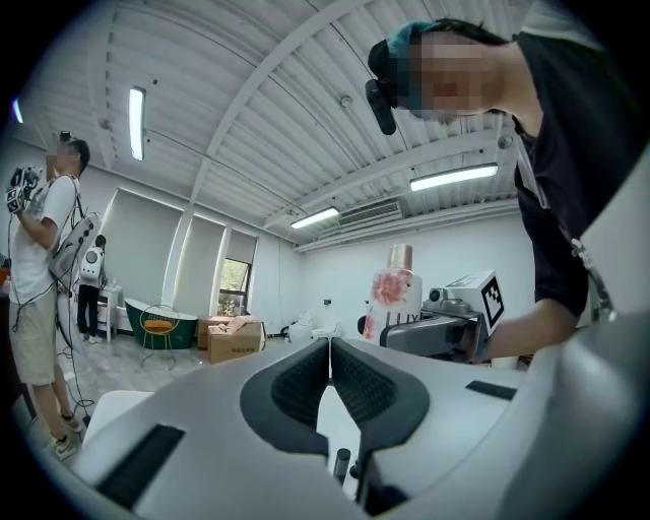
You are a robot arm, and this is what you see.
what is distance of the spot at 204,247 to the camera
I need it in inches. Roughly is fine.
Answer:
118 inches.
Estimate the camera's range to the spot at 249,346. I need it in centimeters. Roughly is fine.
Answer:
210 centimeters.
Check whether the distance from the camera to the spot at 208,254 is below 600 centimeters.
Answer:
Yep.
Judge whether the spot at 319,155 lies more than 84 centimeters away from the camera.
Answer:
Yep.
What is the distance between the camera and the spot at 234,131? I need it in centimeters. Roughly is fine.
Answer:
152 centimeters.
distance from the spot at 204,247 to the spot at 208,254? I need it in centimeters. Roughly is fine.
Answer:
19 centimeters.
